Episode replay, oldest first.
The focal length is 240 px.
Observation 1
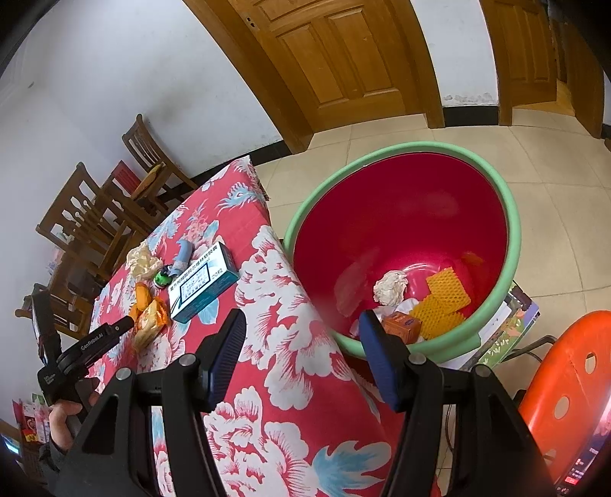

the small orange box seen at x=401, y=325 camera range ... 0.306 metres
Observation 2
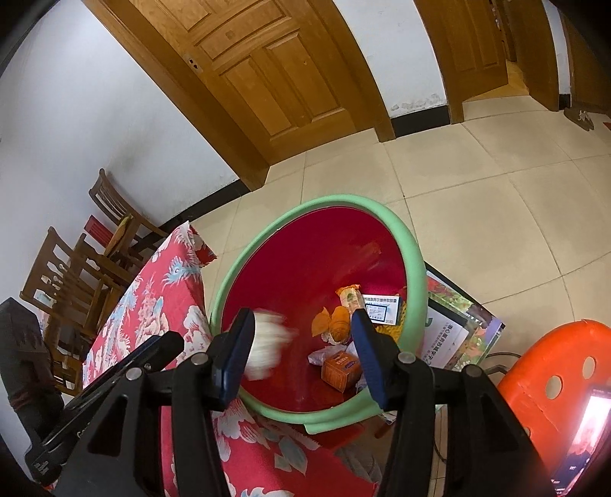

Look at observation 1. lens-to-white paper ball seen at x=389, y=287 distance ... 0.390 metres
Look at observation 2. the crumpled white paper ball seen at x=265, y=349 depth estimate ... 0.320 metres
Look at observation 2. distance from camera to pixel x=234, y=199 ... 1.593 metres
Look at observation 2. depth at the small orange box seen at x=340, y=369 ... 0.320 metres
